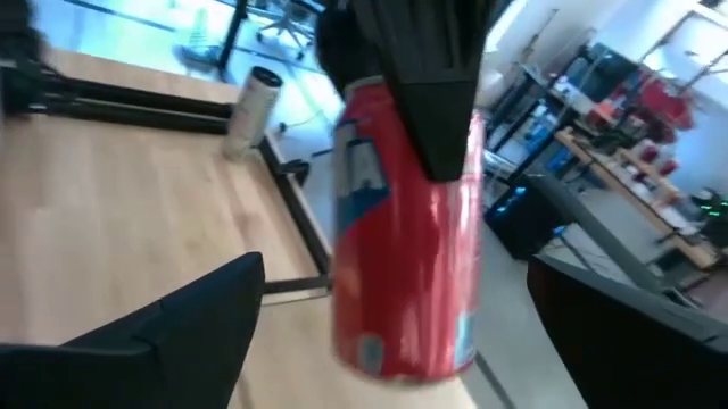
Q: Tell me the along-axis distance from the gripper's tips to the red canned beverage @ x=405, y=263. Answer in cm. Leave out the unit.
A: 2.7
